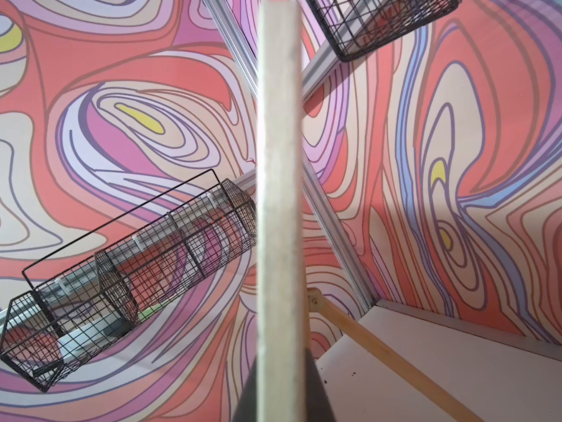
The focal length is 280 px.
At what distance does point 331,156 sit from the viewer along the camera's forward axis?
23.64 inches

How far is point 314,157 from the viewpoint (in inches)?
25.97

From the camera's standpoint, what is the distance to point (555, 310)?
347mm

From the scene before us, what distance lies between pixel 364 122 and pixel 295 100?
0.461m

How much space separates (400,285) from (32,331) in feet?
2.206

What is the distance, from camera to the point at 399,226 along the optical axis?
52.7 cm

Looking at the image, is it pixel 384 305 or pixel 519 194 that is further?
pixel 384 305

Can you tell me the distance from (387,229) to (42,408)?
0.675 m

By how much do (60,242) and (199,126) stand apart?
32.7cm

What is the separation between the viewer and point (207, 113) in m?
0.619

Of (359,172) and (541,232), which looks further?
(359,172)

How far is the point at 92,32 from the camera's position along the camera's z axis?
22.00 inches

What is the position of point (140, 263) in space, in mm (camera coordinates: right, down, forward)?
(-261, 90, 529)

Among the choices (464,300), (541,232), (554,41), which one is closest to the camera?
(554,41)

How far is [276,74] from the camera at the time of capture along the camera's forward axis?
0.061 meters

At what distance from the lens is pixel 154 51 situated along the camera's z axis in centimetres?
59.4

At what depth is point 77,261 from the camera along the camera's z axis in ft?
1.693

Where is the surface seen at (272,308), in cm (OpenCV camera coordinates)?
(-0.2, 2.0, 6.1)

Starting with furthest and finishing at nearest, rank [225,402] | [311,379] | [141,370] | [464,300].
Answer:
1. [225,402]
2. [141,370]
3. [464,300]
4. [311,379]

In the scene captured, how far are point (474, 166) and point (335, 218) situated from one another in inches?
14.00

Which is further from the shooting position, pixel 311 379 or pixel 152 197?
pixel 152 197

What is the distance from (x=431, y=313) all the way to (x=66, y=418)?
66.4 centimetres

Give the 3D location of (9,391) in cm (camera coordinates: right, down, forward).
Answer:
(-44.3, 27.4, 47.3)
